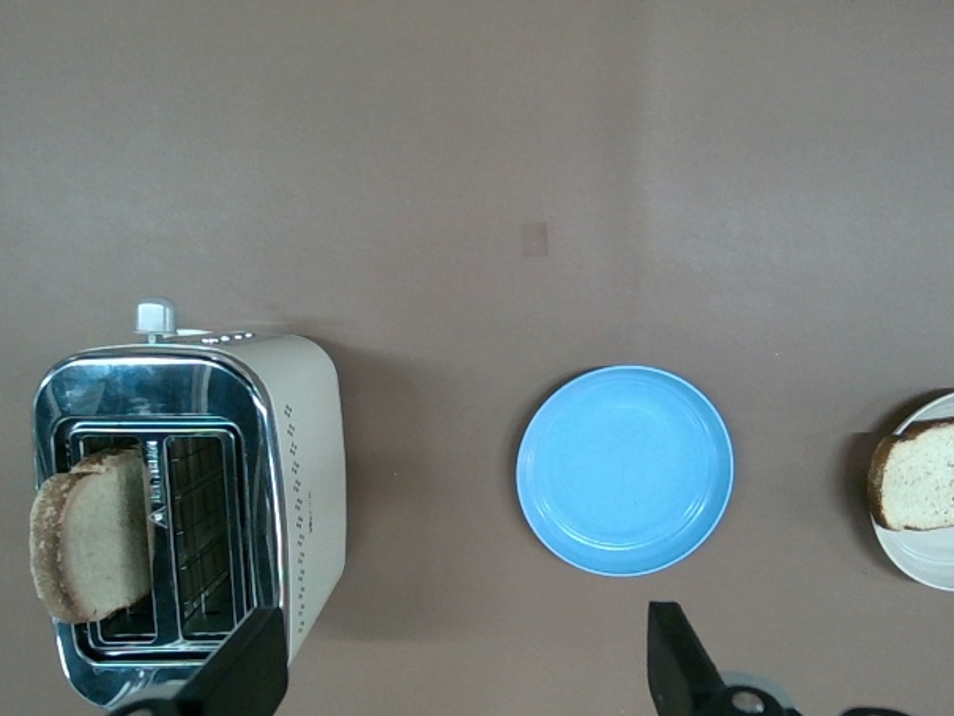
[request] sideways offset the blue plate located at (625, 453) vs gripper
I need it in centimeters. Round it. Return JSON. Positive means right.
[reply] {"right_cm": 12}
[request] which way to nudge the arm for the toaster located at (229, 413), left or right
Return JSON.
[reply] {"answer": "left"}
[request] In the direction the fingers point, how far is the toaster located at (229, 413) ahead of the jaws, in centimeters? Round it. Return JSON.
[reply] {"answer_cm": 22}
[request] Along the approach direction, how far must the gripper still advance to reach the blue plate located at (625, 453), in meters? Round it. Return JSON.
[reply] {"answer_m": 0.40}
